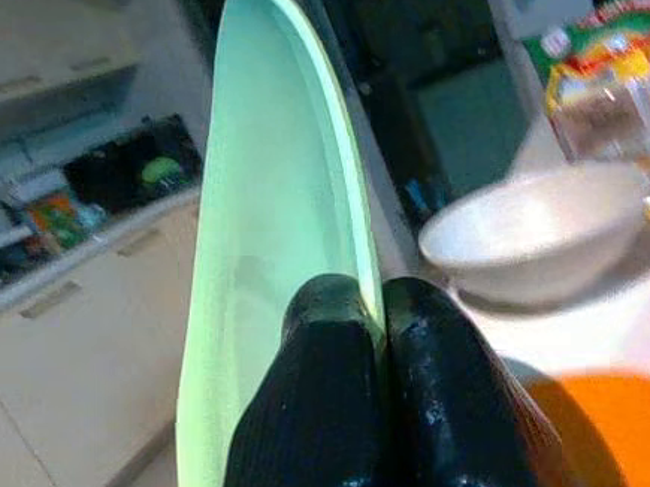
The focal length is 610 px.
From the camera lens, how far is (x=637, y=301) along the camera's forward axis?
0.402 m

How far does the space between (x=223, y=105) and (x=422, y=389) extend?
0.159 m

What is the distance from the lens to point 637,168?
18.55 inches

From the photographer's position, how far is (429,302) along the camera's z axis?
7.8 centimetres

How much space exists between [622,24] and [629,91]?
0.095 m

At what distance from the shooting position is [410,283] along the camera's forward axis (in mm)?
85

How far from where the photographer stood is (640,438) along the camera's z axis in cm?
26.5

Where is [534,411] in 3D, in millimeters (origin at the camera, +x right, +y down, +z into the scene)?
(23, 18, 65)

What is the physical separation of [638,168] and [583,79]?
0.290 feet

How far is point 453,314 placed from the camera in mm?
74

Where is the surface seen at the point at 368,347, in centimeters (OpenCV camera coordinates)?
(0.5, 1.2, 6.8)

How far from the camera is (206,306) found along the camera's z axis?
0.242 meters

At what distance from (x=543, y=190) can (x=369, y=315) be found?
1.459 ft

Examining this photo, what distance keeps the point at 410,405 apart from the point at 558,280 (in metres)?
0.335

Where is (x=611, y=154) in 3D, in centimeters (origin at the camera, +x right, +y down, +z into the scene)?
(22.7, -7.1, 47.5)

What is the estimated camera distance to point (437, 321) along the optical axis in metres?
0.073

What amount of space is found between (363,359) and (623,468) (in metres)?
0.240

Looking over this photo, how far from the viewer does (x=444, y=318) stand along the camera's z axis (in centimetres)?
7.3
